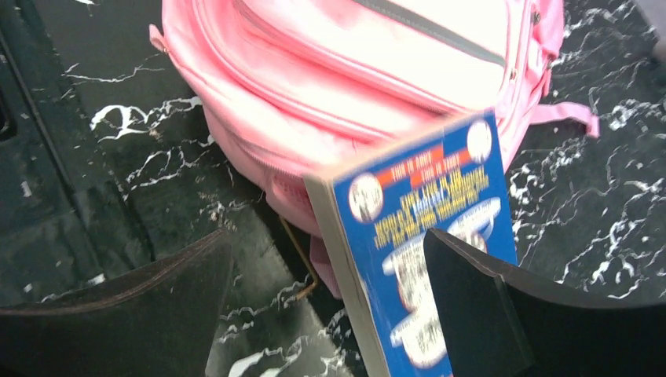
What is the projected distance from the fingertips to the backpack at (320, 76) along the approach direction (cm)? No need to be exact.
12 centimetres
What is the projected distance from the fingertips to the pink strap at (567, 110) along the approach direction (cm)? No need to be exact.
22 centimetres
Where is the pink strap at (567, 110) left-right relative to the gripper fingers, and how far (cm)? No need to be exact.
26 centimetres right
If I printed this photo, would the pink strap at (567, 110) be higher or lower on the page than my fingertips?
higher
